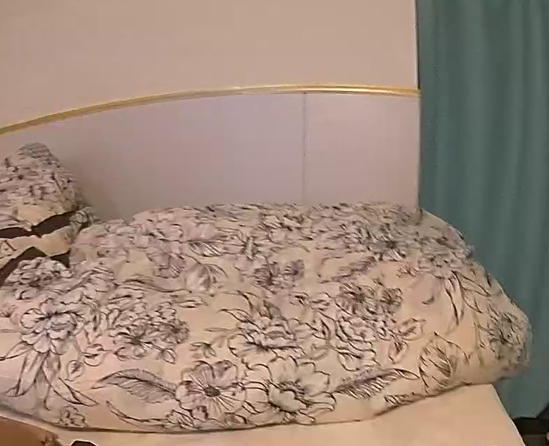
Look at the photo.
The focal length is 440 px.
- farther target (the spot at pixel <431, 382>, the spot at pixel <262, 130>): spot at pixel <262, 130>
- the spot at pixel <528, 312> depth (from camera) (m): 1.31
- 3D distance between the spot at pixel <431, 382> and the spot at pixel <528, 312> (m): 0.93
- depth of the spot at pixel <336, 402> (m): 0.60
- distant one of the spot at pixel <538, 270>, the spot at pixel <49, 252>: spot at pixel <538, 270>
